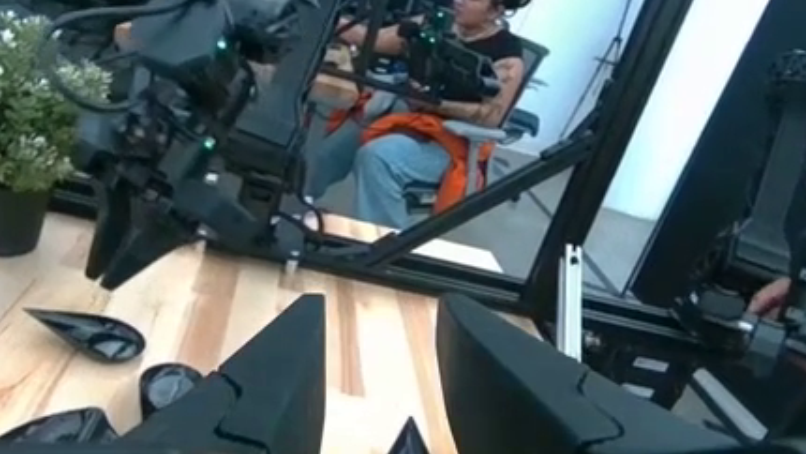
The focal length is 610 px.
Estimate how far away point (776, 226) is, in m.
0.709
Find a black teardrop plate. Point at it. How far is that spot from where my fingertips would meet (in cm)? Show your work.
Where the fingertips would meet: at (386, 326), depth ≈ 11.0 cm
Black teardrop plate: at (98, 334), depth ≈ 50.0 cm
Forward = object depth - fingertip depth = 50.0 - 11.0 = 39.0 cm
Right of the fingertips ≈ -20.1 cm
Down from the fingertips ≈ 7.6 cm
Total distance = √(forward² + right² + down²) = √(39.0² + (-20.1)² + 7.6²) = 44.5 cm
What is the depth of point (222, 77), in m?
0.451
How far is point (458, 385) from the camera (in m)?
0.093
